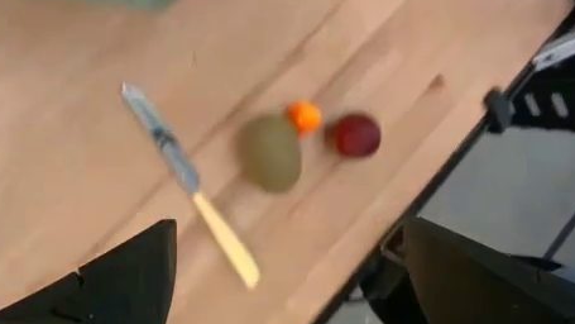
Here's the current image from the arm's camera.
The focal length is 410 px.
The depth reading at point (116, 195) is 12.8 inches.
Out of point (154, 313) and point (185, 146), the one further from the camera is point (185, 146).
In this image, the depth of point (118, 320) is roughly 2.7 inches.
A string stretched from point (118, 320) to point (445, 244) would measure 2.6 inches.
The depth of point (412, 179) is 19.3 inches.
